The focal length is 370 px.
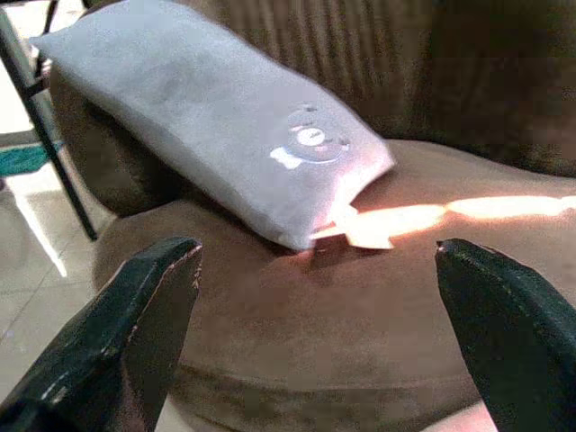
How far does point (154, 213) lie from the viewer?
56.5 cm

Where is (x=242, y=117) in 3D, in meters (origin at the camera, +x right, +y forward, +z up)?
(-0.053, 0.399, 0.108)

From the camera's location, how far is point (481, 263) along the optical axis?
0.264 ft

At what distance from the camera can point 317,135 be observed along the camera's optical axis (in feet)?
1.298

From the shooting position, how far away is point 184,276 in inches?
3.46

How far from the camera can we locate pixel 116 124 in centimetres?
51.2

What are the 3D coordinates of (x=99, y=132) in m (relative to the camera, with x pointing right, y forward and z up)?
(-0.269, 0.513, 0.118)

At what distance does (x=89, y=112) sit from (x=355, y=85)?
1.534 feet

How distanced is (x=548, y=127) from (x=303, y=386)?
0.521 m

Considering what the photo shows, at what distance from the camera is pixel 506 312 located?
0.232 feet

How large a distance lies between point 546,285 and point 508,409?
2.5cm

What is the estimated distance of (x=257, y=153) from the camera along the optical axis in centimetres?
37.9

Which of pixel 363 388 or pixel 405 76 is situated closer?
pixel 363 388

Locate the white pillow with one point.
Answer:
[208,117]

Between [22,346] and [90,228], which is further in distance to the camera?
[90,228]

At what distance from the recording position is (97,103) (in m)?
0.456

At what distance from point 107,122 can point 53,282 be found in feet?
2.481

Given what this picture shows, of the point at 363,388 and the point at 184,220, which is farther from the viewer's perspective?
the point at 184,220
